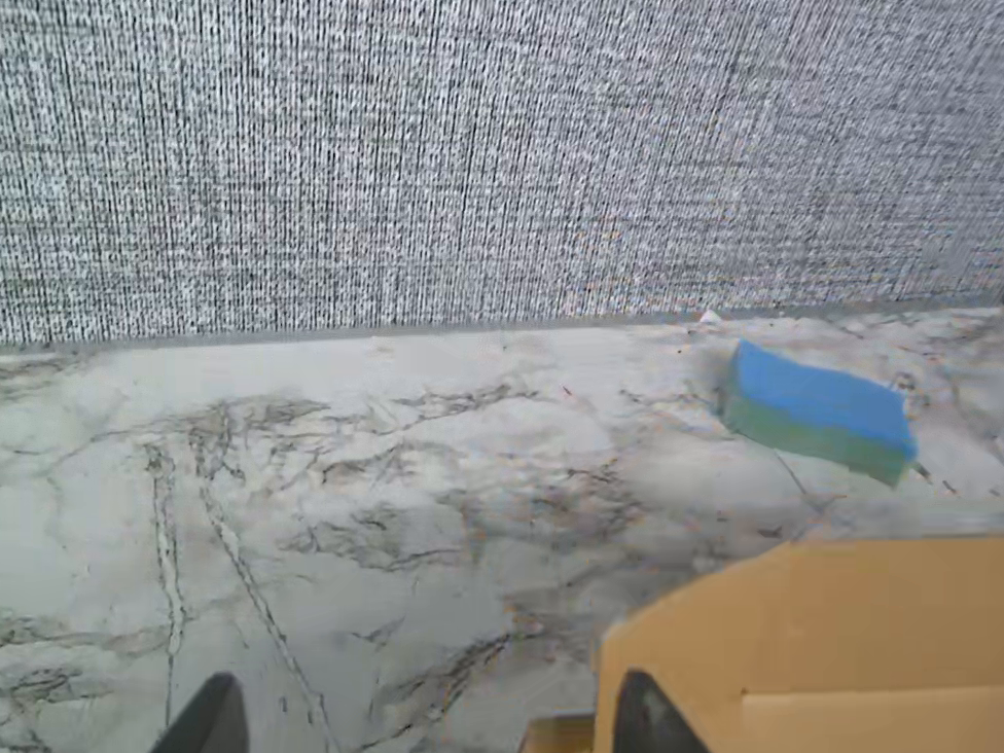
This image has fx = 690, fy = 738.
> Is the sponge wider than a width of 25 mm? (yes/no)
Yes.
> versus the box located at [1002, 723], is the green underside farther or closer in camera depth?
Farther.
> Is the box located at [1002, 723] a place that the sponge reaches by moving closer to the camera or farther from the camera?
Closer.
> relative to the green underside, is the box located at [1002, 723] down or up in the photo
Down.
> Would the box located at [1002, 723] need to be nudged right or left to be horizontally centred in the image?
Left.
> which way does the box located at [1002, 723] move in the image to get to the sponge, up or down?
Up.
